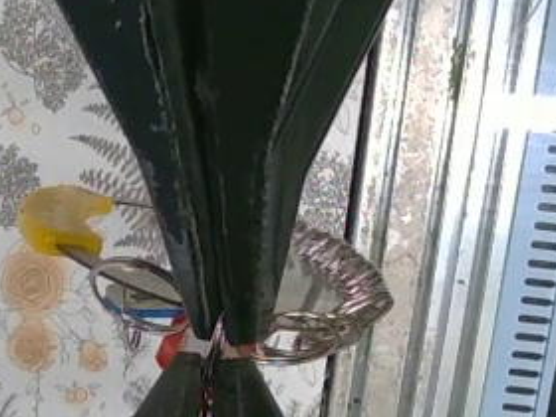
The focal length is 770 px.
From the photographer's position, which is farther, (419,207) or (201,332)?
(419,207)

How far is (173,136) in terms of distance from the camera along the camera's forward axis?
0.348 feet

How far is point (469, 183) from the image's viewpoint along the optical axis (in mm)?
455

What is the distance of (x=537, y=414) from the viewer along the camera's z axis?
1.534 ft

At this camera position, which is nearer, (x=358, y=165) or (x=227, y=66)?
(x=227, y=66)

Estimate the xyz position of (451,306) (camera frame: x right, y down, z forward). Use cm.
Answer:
(10.1, 5.8, 45.9)

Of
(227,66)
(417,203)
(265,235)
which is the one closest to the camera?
(227,66)

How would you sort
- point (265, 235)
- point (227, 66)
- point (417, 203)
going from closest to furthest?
point (227, 66)
point (265, 235)
point (417, 203)

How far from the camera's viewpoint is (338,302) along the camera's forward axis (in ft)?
0.57

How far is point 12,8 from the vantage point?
439 millimetres

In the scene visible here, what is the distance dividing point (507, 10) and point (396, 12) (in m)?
0.06

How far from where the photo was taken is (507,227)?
0.46m

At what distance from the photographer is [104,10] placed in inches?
3.78

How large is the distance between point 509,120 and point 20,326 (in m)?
0.31

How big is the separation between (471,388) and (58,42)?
315 mm

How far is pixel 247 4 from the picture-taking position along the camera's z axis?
3.60 inches

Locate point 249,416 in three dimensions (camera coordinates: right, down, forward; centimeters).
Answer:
(-0.4, 2.8, 10.3)

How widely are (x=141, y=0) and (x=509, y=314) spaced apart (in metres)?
0.41

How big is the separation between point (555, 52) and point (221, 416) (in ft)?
1.31

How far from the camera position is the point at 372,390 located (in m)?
0.46

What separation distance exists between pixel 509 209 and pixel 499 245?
21 mm

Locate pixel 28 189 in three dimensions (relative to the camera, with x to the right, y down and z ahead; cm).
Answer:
(-14.7, -1.1, 44.8)

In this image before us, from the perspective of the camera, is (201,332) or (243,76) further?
(201,332)
